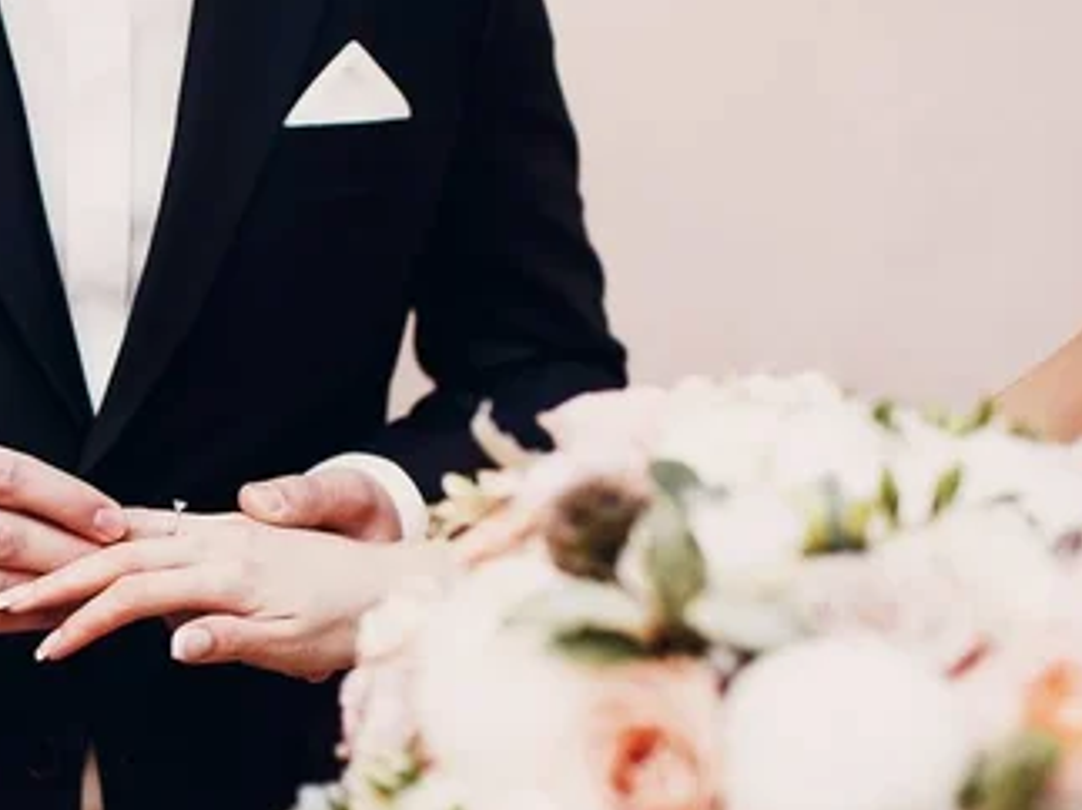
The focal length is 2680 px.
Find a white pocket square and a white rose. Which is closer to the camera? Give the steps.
White pocket square: pixel (350, 95), depth ~ 113.1 cm
White rose: pixel (839, 751), depth ~ 70.7 cm
Compare the depths: 70.7 < 113.1
Closer: white rose
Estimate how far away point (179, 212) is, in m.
1.102
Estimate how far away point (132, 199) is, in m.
1.137
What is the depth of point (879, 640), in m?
0.729
